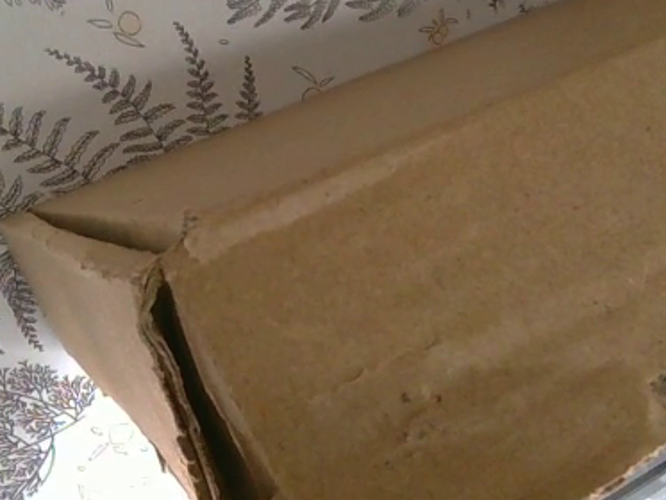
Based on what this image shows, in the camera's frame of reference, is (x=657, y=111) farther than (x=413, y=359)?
Yes

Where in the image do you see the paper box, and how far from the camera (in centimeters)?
[488,250], 9.0 centimeters

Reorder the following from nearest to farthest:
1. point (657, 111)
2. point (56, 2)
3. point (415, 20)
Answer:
point (657, 111)
point (56, 2)
point (415, 20)

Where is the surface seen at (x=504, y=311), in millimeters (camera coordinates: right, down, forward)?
(20, 8, 86)

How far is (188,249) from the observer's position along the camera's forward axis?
0.270 ft

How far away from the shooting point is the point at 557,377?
0.08 m

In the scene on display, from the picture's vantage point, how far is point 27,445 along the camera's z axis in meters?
0.23

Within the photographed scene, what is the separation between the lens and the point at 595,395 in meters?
0.08

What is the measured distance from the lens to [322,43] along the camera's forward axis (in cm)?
26.3

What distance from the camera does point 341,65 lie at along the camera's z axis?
0.27 m

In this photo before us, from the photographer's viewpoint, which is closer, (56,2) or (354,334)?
(354,334)

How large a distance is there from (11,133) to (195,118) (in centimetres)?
6.2

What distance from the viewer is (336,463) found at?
0.241 ft

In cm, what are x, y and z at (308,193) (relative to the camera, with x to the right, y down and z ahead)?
(-0.3, -0.7, 8.8)

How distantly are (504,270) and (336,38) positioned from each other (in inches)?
7.71

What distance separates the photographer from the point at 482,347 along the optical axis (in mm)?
83

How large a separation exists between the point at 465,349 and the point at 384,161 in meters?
0.03

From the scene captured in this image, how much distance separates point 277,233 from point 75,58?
0.16m
